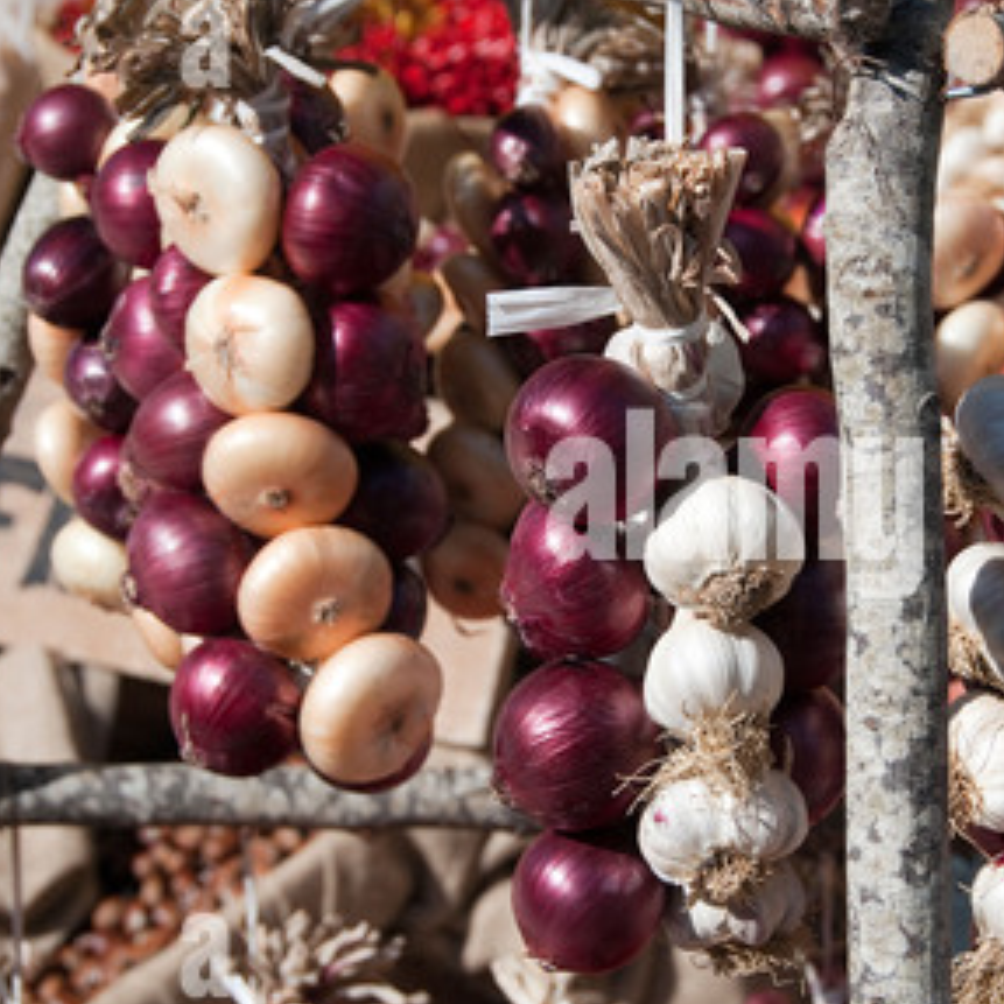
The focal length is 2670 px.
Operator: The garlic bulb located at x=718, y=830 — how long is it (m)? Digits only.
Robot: 0.061
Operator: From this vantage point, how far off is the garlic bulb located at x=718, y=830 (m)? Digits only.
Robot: 0.944
